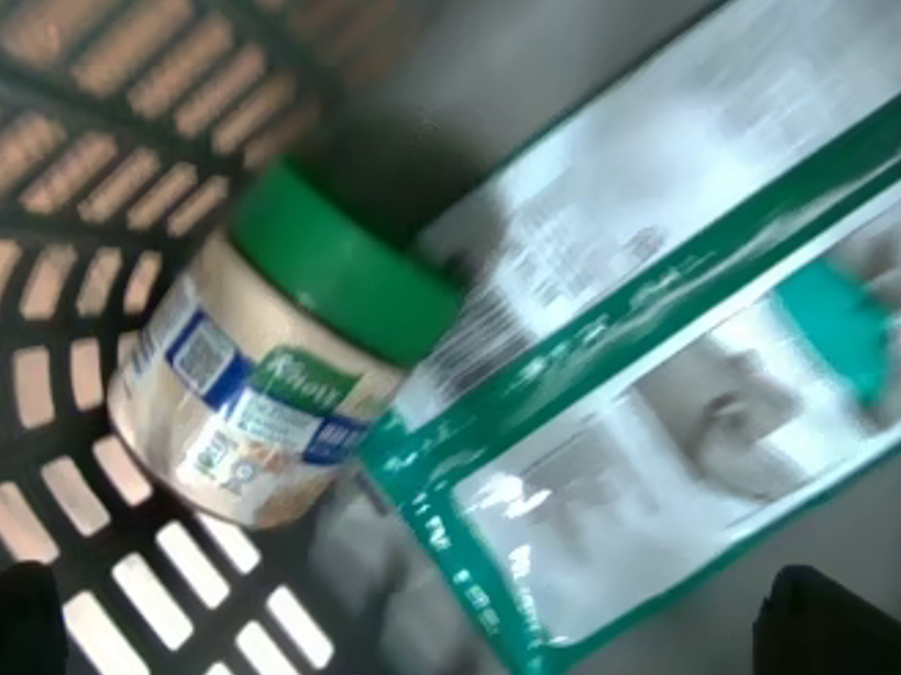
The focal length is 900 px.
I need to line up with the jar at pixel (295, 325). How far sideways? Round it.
left 1 inch

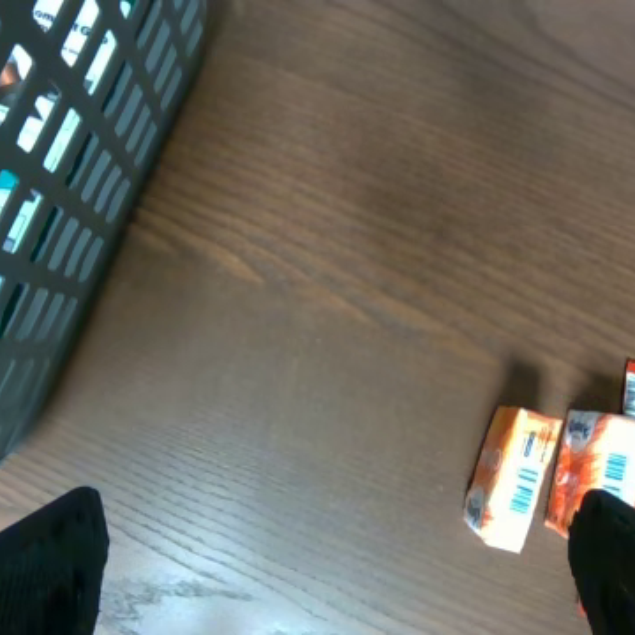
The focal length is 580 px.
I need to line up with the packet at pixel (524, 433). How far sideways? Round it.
right 4 inches

